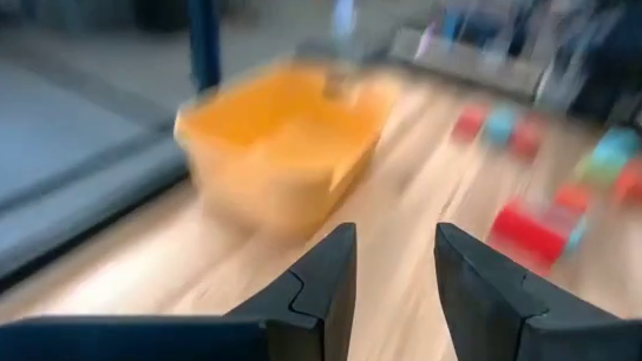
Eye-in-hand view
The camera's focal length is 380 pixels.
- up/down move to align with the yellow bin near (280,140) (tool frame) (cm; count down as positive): +5.9
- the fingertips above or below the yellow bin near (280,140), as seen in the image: below
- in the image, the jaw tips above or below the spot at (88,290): above
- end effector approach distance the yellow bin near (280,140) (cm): 33.6
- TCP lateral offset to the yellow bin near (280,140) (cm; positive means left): +11.0
